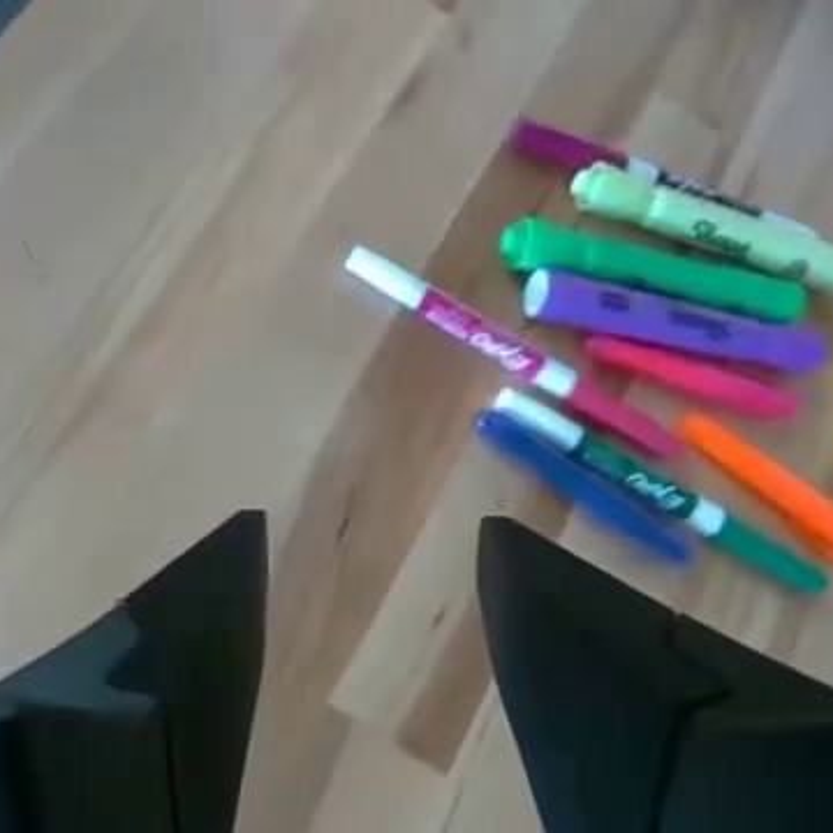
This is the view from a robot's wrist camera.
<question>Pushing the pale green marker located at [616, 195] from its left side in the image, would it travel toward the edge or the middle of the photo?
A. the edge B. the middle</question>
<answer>A.</answer>
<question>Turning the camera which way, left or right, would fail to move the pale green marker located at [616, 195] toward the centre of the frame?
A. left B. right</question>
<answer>A.</answer>
